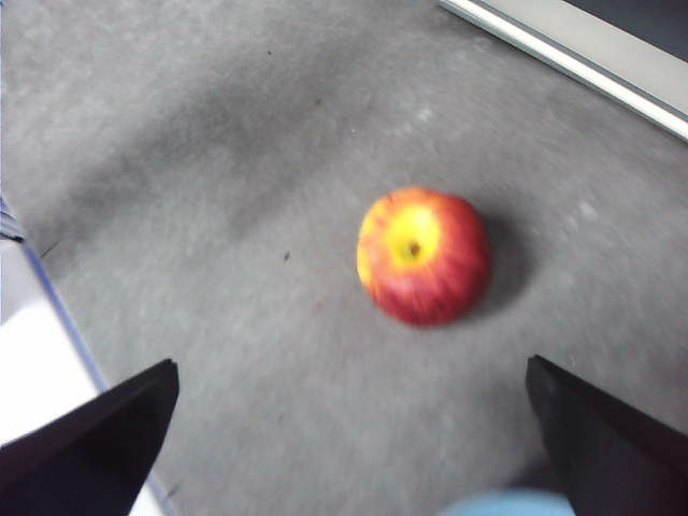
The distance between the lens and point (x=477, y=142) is three hundred seventeen millimetres.
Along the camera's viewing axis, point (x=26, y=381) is three hundred fifty-nine millimetres out.
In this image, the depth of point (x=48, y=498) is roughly seventy-eight millimetres.
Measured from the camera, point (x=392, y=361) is two hundred eighty-five millimetres away.
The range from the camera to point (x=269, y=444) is two hundred ninety millimetres.
